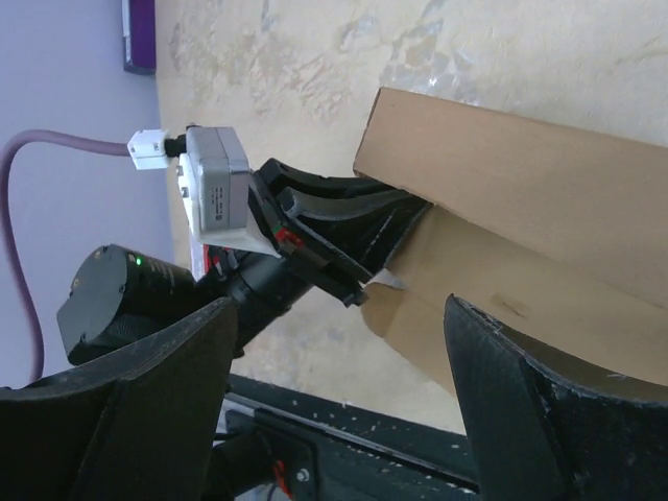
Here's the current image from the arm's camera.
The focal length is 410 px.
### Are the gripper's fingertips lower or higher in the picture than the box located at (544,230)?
lower

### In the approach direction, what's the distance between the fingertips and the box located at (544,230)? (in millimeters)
33 mm

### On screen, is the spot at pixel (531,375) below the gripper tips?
yes

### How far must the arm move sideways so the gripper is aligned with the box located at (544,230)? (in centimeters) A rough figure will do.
8 cm right

